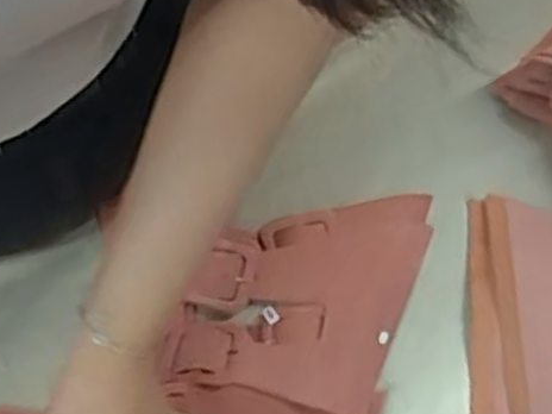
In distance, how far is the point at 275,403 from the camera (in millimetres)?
546

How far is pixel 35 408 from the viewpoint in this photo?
1.911 feet

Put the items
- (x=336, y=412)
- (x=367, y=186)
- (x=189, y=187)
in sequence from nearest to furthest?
(x=189, y=187) → (x=336, y=412) → (x=367, y=186)

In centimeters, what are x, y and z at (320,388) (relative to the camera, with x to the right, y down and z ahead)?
(2.8, 11.3, 55.5)

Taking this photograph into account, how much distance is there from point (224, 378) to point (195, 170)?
0.613 ft

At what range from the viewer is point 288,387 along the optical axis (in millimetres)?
555

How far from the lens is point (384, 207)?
2.000 ft

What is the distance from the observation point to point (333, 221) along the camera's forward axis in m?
0.602

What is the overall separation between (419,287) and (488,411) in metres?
0.093

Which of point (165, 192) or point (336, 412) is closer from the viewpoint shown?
point (165, 192)

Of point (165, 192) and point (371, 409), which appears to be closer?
point (165, 192)

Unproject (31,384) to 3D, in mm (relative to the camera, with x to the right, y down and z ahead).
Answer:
(-157, 115, 588)

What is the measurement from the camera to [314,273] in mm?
594

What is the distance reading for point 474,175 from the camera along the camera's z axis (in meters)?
0.629

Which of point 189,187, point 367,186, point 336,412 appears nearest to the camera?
point 189,187

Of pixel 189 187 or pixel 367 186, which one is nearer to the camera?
pixel 189 187

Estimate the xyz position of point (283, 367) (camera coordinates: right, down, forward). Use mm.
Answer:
(6, 101, 564)

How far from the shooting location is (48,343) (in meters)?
0.597

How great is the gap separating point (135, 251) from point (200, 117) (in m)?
0.070

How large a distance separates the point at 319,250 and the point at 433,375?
0.111 meters

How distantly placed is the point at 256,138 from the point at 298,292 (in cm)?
20.6

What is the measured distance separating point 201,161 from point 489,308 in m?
0.263

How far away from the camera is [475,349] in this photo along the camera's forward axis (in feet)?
1.906
